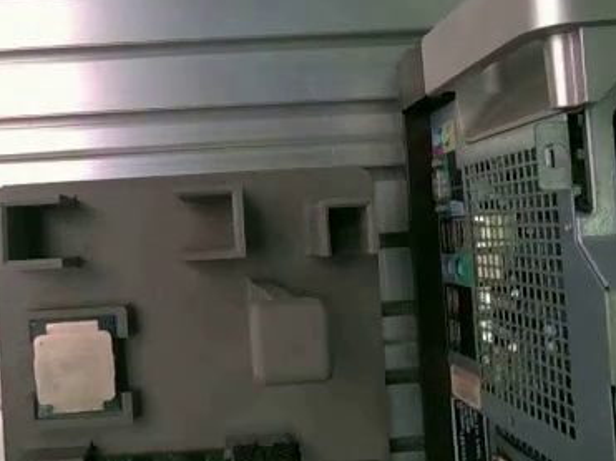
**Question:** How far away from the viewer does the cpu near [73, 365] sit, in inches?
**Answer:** 13.6 in

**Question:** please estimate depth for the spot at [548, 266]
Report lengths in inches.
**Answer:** 10.5 in

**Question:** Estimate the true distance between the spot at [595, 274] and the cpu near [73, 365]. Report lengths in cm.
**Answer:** 25.5 cm

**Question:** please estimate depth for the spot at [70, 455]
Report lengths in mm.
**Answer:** 344 mm

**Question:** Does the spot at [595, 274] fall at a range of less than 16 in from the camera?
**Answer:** yes

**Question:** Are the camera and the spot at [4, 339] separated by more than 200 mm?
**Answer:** yes

